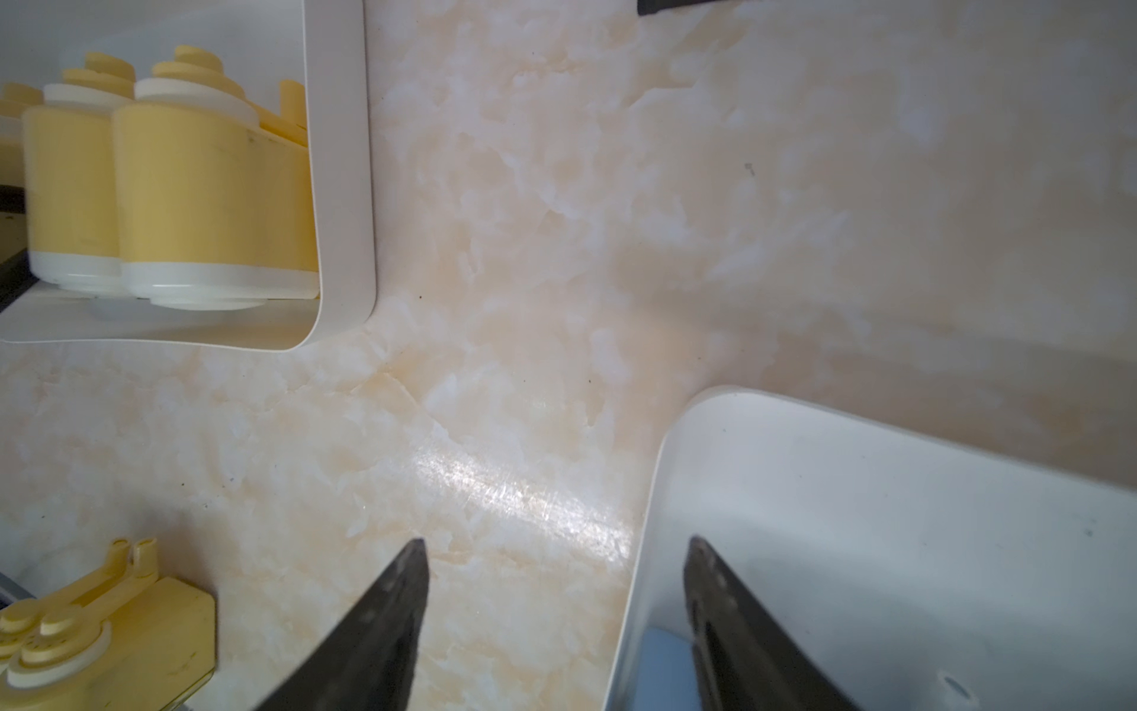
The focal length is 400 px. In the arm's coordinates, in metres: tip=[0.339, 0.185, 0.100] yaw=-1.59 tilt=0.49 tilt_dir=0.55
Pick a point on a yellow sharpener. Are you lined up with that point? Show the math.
Yellow sharpener: at (108, 645)
Where the gripper would land: (613, 451)
Offset right in the picture ≈ -0.272 m
Offset up in the picture ≈ -0.114 m
Picture right, in the arm's axes = (cos(yaw), sin(yaw)) = (cos(-1.59), sin(-1.59)) = (-0.019, -1.000)
Picture up, in the arm's axes = (-sin(yaw), cos(yaw)) = (1.000, -0.019)
Move = offset right × picture right + offset up × picture up = -0.272 × (-0.019, -1.000) + (-0.114) × (1.000, -0.019) = (-0.109, 0.274) m
New position = tip + move = (0.339, 0.185) + (-0.109, 0.274) = (0.230, 0.459) m
Distance to move = √((-0.109)² + 0.274²) = 0.295 m
Lined up (within 0.02 m)? 0.295 ≥ 0.02, so no
